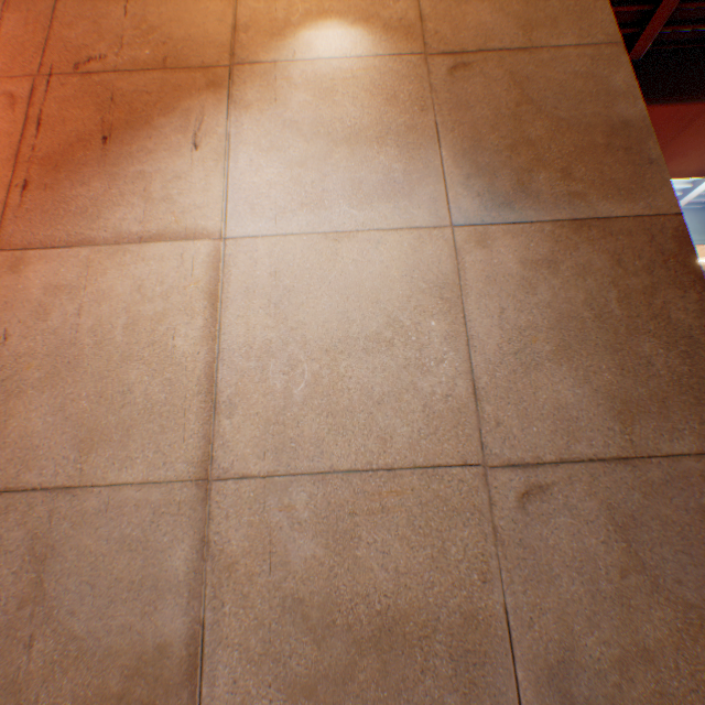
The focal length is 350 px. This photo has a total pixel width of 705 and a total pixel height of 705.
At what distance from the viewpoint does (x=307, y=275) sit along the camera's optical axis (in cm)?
222

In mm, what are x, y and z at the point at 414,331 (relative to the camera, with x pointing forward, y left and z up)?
(2115, -373, 129)

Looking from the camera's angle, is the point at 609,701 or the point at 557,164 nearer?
the point at 609,701

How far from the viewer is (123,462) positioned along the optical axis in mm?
1941

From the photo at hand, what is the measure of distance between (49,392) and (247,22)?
10.3 feet

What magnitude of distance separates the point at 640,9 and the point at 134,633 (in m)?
11.4

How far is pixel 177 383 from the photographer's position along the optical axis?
205 centimetres

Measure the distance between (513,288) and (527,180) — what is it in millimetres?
820

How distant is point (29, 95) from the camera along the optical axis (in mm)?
2664

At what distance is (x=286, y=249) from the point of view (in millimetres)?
2275

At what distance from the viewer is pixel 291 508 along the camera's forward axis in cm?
186

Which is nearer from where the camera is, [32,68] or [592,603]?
[592,603]

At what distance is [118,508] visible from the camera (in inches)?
73.9

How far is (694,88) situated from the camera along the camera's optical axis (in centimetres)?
708

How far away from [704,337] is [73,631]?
12.3 feet

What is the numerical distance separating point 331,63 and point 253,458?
9.60 feet

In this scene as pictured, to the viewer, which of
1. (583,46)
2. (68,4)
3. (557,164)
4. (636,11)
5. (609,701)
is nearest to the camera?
(609,701)

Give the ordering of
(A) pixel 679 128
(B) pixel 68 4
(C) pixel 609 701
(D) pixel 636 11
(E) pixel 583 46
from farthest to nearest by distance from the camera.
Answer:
1. (A) pixel 679 128
2. (D) pixel 636 11
3. (B) pixel 68 4
4. (E) pixel 583 46
5. (C) pixel 609 701

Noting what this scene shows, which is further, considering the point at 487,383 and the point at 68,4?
the point at 68,4

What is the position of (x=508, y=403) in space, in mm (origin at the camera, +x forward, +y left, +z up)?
(1991, -880, -289)

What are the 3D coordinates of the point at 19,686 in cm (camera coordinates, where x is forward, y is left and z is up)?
(167, 158, -159)

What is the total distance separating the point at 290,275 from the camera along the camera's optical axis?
2227 millimetres

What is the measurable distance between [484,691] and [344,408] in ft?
4.82
